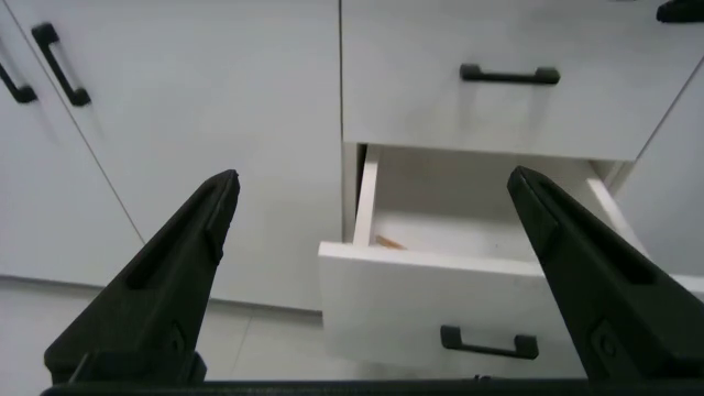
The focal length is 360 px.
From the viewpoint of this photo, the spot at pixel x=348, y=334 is 0.422 m away.
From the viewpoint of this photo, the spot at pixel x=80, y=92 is 0.448 m away.
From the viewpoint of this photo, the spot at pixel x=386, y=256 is 0.330 m away.
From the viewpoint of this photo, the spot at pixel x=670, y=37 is 0.346 m away.
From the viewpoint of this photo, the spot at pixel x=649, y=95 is 0.383 m away.
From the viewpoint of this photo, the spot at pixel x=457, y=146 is 0.447 m away.
